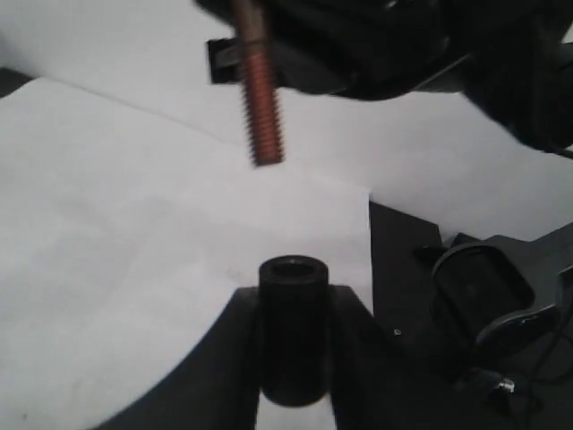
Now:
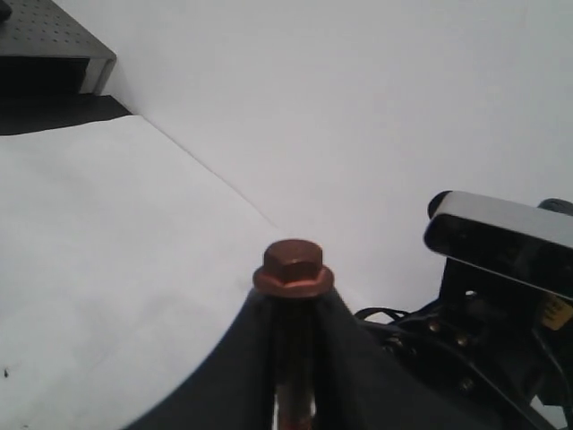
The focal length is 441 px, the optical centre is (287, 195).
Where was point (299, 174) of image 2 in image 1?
[212, 95]
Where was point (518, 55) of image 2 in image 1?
out of view
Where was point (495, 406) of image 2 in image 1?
moved
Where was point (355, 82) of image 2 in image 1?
out of view
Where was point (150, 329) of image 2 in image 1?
[113, 297]
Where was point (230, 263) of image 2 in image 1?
[176, 208]
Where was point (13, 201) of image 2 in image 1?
out of view
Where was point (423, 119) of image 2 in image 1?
out of view
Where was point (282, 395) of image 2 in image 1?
moved
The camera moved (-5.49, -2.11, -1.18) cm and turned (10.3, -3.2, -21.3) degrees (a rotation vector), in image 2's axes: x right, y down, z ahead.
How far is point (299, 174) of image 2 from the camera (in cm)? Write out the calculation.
Same point in image 1: (212, 95)
Lens distortion: small
Corrected for the turn = (212, 95) rotated by (-10.3, 3.2, 21.3) degrees = (264, 159)
Shift in x = 264 - 299 = -35 px
Pixels from centre = 264 - 287 = -23 px
Depth = (focal length * move right - pixels from centre * move ahead) / shift = (441 * (-5.49) - (-23) * (-1.18)) / (-35) = (-2421.09 - 27.14) / (-35) = -2448.23 / (-35) = 69.9 cm
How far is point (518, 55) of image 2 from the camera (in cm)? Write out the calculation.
Same point in image 1: out of view, so can't triangulate
Estimated depth: about 55.8 cm
